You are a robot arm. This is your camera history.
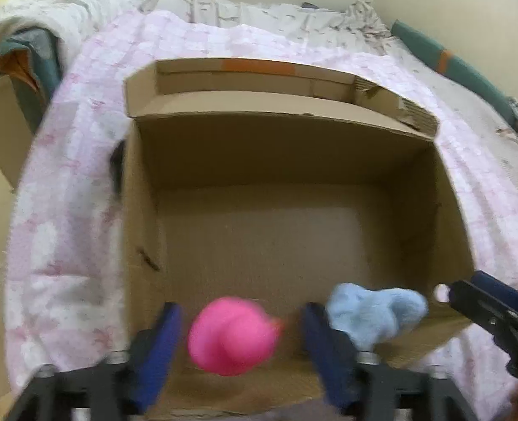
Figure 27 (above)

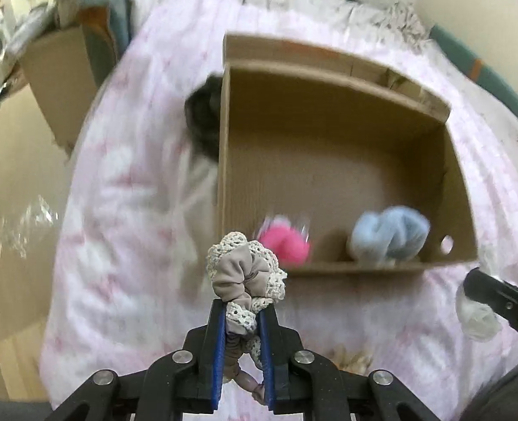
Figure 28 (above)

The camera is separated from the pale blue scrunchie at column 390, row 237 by 19.7 cm.
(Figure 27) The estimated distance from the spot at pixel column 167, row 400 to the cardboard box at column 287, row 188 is 22.2 cm.
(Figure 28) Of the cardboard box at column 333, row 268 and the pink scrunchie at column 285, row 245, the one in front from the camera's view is the cardboard box.
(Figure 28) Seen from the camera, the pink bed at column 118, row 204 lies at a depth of 26.0 cm.
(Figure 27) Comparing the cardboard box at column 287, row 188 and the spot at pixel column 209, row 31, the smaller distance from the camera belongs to the cardboard box at column 287, row 188.
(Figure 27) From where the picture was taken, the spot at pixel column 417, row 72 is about 86.5 cm away.
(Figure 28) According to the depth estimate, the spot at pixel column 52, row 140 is 95.3 cm from the camera.
